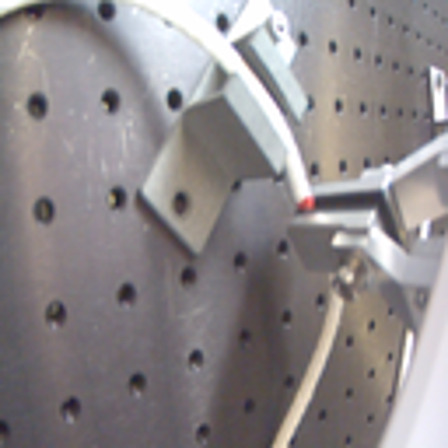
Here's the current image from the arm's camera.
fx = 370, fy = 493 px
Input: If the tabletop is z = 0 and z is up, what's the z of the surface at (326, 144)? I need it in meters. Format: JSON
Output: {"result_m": 0.000}
